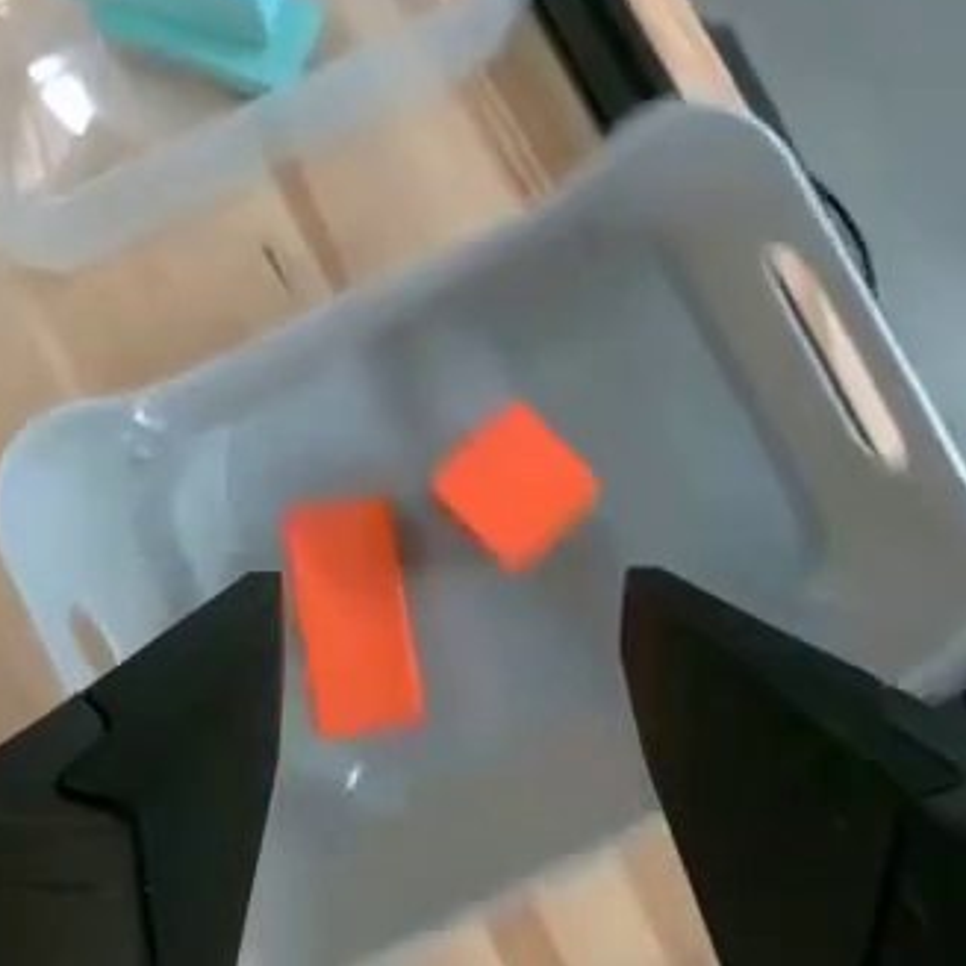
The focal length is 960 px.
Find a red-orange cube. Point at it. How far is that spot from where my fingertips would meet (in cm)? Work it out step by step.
Where the fingertips would meet: at (469, 606), depth ~ 10.9 cm
Red-orange cube: at (516, 484), depth ~ 22.8 cm
Ahead = object depth - fingertip depth = 22.8 - 10.9 = 11.9 cm
Right of the fingertips ~ 2.3 cm
Down from the fingertips ~ -0.9 cm
Distance = sqrt(ahead**2 + right**2 + down**2) = sqrt(11.9**2 + 2.3**2 + (-0.9)**2) = 12.2 cm
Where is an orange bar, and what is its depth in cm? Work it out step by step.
Location: (346, 587)
Edges: (331, 502), (370, 731)
Size in pixels = sqrt((370 - 331)**2 + (731 - 502)**2) = 232 px
Physical size ~ 6.2 cm
Depth = focal length * physical size / size in pixels = 960 * 6.2 / 232 = 25.7 cm
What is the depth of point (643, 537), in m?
0.289
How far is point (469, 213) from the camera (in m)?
0.309
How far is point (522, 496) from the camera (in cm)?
22.8
